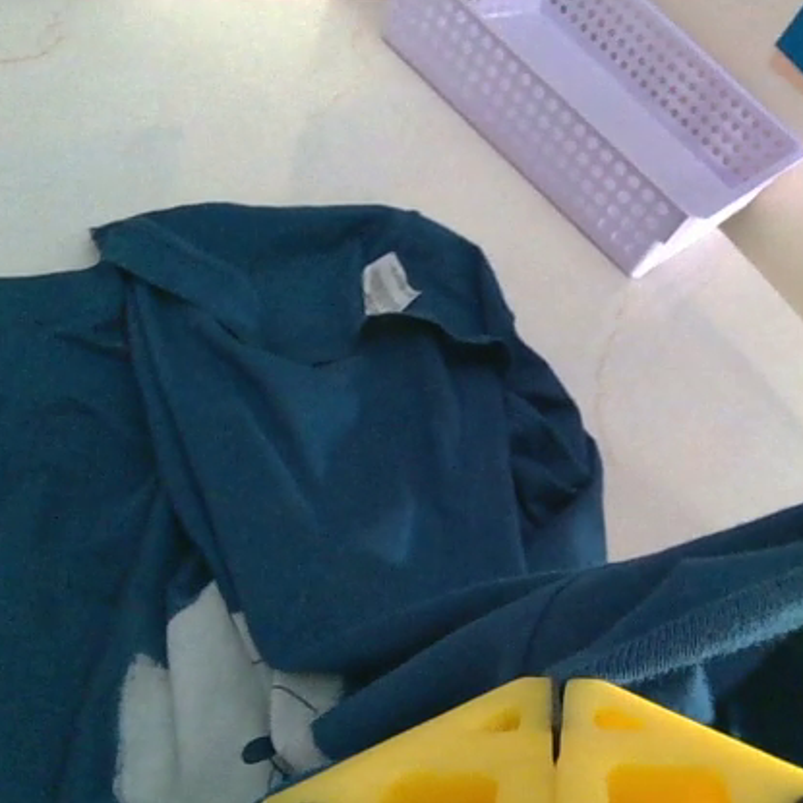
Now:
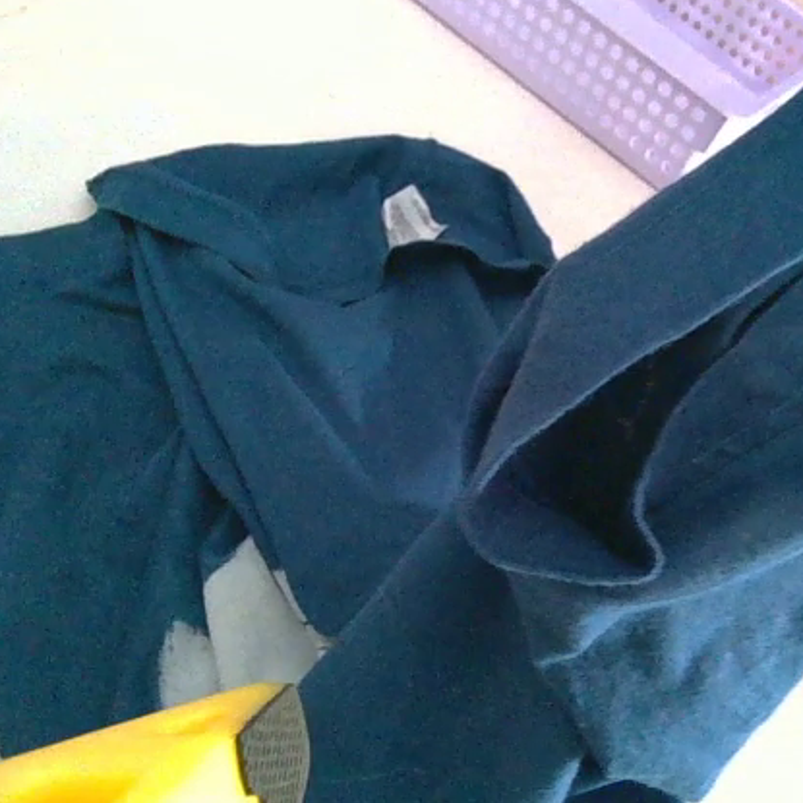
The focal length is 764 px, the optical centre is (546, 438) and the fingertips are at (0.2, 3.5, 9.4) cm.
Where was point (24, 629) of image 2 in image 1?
[1, 656]
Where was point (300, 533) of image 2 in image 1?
[261, 579]
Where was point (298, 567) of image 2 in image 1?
[257, 611]
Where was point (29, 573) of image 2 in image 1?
[11, 603]
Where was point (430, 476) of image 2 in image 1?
[382, 535]
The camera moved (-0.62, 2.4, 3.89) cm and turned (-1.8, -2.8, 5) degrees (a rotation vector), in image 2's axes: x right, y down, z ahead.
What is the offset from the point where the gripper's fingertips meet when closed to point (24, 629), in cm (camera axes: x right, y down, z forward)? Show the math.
In image 1: (1, 656)
Lens distortion: small
Corrected for the turn = (1, 656) rotated by (1.8, 2.8, -5) degrees = (79, 667)
Disparity in x = 79 - 24 = 55 px
Pixels from centre = 79 - 546 = -467 px
Depth = (focal length * move right - pixels from centre * move ahead) / disparity = (764 * (-0.62) - (-467) * 3.89) / 55 = (-473.68 - (-1816.63)) / 55 = 1342.95 / 55 = 24.4 cm
Right of the camera: about -16.9 cm
Down from the camera: about 6.2 cm
From the fingertips = (right, down, depth) - fingertips = (-16.9, 6.2, 24.4) - (0.2, 3.5, 9.4) = (-17.1, 2.7, 15.0) cm
Between the fingers? no
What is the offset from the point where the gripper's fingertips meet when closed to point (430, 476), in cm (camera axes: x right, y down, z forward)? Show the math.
In image 1: (382, 535)
Lens distortion: small
Corrected for the turn = (382, 535) rotated by (1.8, 2.8, -5) degrees = (429, 522)
Disparity in y = 522 - 476 = 46 px
Pixels from centre = 522 - 438 = 84 px
Depth = (focal length * move down - pixels from centre * move ahead) / disparity = (764 * 2.4 - 84 * 3.89) / 46 = (1833.6 - 326.76) / 46 = 1506.84 / 46 = 32.8 cm
Right of the camera = (x - centre x) * depth / focal length = (430 - 546) * 32.8 / 764 = -5.0 cm
Down from the camera = (y - centre y) * depth / focal length = (476 - 438) * 32.8 / 764 = 1.6 cm
From the fingertips = (right, down, depth) - fingertips = (-5.0, 1.6, 32.8) - (0.2, 3.5, 9.4) = (-5.2, -1.9, 23.4) cm
Between the fingers? no
